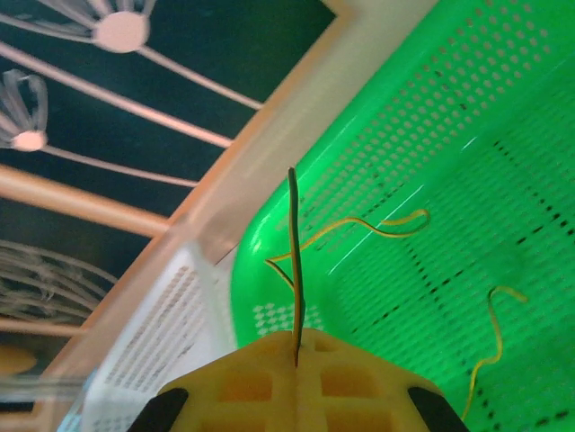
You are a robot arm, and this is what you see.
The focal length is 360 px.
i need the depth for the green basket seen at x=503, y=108 10.6 inches.
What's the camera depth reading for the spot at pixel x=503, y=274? 9.5 inches.
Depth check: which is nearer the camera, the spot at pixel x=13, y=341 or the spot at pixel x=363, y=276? The spot at pixel x=363, y=276.
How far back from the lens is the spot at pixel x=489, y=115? 10.7 inches.
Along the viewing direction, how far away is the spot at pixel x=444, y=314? 10.4 inches.
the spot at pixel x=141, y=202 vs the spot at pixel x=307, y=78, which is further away The spot at pixel x=141, y=202.
